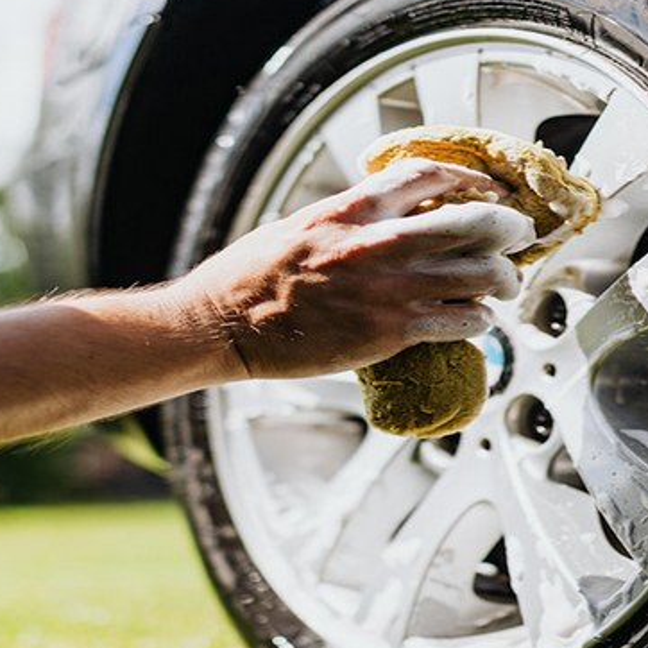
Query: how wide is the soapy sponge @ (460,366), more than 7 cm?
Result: yes
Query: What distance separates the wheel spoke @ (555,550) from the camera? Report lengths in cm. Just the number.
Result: 110.6
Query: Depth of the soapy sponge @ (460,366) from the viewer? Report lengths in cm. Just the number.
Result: 102.3
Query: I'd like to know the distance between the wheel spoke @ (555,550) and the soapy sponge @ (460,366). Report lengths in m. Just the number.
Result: 0.164
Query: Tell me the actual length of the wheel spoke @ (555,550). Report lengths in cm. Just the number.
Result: 14.2
